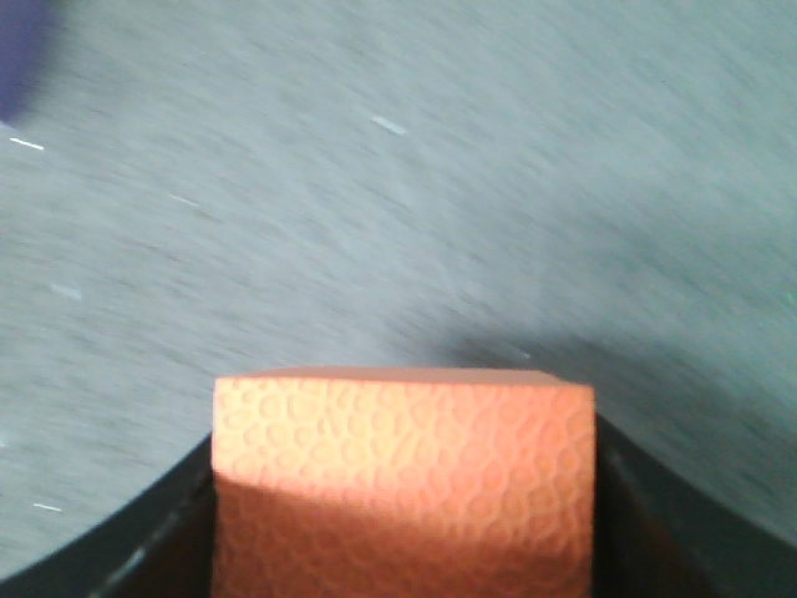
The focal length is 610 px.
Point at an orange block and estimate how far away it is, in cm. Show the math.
Location: (369, 482)
Edge pixels: (216, 483), (593, 483)
Span in the image = 593 - 216 = 377 px
Physical span ≈ 5.3 cm
Depth = focal length * physical span / span in the image = 610 * 5.3 / 377 = 8.6 cm
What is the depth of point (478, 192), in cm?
22.8
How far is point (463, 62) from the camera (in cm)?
24.2
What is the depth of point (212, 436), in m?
0.100
